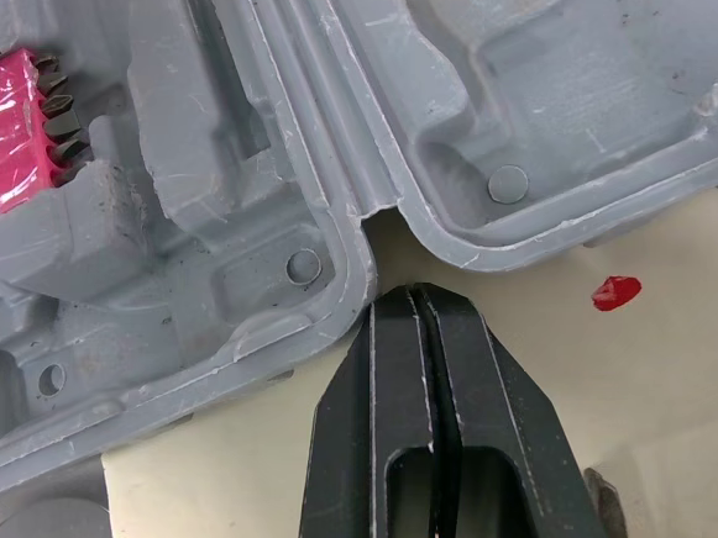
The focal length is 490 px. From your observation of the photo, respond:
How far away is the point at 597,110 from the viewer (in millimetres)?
107

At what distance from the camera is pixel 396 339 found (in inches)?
2.79

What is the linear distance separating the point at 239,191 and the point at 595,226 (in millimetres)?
81

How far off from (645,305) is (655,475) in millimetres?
35

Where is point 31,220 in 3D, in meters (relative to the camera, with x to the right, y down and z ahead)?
(-0.091, -0.014, 0.135)

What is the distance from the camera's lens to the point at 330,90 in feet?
0.35

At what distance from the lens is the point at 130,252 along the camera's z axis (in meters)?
0.13

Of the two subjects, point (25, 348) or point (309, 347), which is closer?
point (309, 347)

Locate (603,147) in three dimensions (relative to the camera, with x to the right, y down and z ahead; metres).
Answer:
(0.054, -0.027, 0.105)

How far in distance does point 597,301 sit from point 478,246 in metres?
0.04

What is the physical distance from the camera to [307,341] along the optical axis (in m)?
0.09

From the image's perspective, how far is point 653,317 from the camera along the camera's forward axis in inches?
3.97

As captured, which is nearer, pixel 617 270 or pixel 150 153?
pixel 617 270

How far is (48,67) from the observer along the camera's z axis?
0.531 ft

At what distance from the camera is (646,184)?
0.08m

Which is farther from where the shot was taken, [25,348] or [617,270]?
[25,348]

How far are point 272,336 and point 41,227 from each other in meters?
0.09

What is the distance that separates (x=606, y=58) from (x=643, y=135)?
0.069 feet

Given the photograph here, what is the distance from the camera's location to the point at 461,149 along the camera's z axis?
0.11 m

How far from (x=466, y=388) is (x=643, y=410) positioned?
0.194ft

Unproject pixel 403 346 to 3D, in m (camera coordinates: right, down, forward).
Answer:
(0.006, 0.011, 0.070)
